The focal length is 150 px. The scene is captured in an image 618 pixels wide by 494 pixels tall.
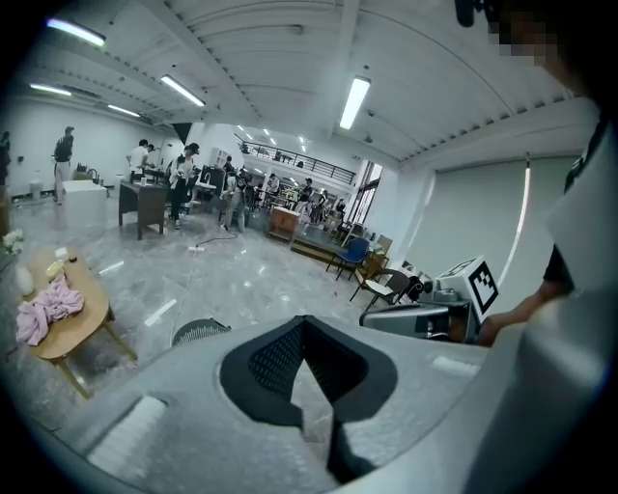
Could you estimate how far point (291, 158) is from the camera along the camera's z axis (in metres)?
4.227

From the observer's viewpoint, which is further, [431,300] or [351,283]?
[351,283]

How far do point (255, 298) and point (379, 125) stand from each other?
340.5 cm

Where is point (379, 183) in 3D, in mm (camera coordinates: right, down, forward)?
(2261, -1882, 3991)

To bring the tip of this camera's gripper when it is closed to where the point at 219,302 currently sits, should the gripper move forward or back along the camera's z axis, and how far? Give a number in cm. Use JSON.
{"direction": "forward", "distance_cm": 111.2}

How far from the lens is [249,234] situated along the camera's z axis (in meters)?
3.225

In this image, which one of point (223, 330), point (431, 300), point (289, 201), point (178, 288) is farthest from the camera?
point (289, 201)

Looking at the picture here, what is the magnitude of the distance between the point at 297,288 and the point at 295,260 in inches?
37.00

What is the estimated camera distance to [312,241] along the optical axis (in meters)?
3.529

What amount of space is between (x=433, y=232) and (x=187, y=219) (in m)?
4.827

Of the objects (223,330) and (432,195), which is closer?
(223,330)

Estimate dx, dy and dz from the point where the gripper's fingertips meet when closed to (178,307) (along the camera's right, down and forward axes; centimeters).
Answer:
(-109.5, 47.7, 84.4)

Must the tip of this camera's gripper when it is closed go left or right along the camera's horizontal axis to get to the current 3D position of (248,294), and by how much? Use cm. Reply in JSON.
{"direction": "left", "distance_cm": 62.6}

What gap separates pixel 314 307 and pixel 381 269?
1144 mm

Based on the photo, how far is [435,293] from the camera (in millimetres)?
157

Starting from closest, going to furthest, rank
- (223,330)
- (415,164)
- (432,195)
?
(223,330) < (432,195) < (415,164)

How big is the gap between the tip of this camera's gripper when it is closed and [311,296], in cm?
185.0

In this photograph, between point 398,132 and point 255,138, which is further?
point 255,138

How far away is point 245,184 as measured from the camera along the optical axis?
2755 millimetres

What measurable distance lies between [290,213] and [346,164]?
8.887ft

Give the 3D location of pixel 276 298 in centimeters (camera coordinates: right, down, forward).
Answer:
(-33.0, 60.6, 158.2)

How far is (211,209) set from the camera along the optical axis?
372.9cm

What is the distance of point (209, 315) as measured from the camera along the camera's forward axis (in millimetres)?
1042

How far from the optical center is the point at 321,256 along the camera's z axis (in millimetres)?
3149

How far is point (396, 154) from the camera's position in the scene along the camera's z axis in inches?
109.91

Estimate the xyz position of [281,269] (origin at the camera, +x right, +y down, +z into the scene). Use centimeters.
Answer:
(-38.2, 38.4, 225.0)

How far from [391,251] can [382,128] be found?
2.410 meters
